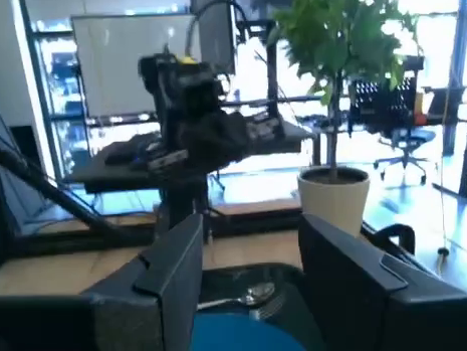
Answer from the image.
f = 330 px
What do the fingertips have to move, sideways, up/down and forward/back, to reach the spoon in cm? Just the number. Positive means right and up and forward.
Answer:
[4.3, -28.8, 29.7]
